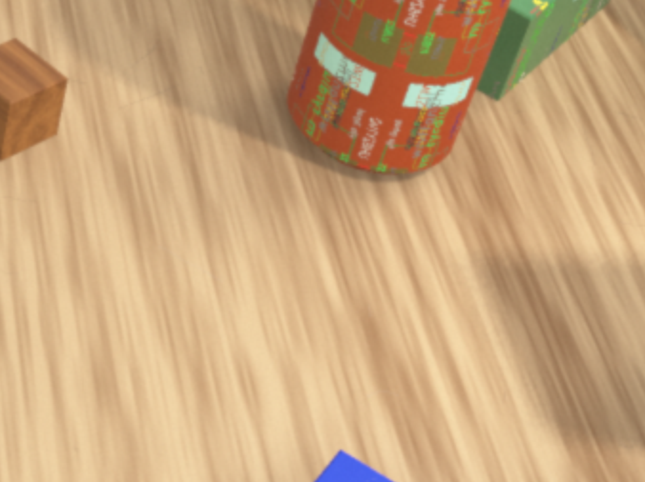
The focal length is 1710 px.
Is it more than 71 centimetres from the camera to the block at (8, 98)? Reply YES or NO.
Answer: NO
How far does the point at (104, 288) lie from the point of view of this shot? In cm, please. Just the number.
Answer: 51.7
distance camera the point at (35, 281)
In cm, please. Just the number.
Answer: 51.2
Length of the straight line joining the block at (8, 98) and the point at (479, 21)? In cm, please. Just the number.
Answer: 15.2
How far does the point at (163, 210) sit from the point at (104, 288)? In cm, please. Just the number.
Answer: 4.3
how far is it the point at (25, 54) to the point at (348, 340)
In cm, please. Just the number.
Answer: 14.0
What's the distance to the point at (348, 340) from the camera position? In cm, please. Just the number.
Answer: 52.8
